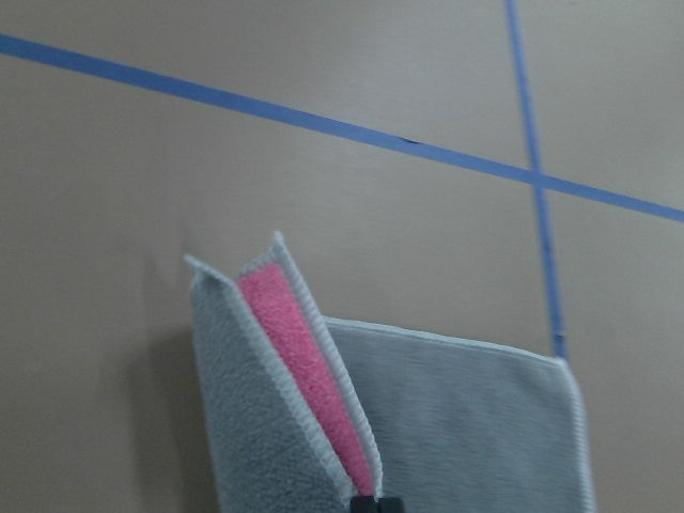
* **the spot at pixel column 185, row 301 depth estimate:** 8.7 in
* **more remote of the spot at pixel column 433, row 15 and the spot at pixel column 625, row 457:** The spot at pixel column 433, row 15
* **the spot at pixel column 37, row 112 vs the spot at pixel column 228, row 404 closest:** The spot at pixel column 228, row 404
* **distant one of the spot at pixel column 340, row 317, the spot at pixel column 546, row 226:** The spot at pixel column 546, row 226
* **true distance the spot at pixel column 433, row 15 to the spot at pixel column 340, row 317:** 9.6 in
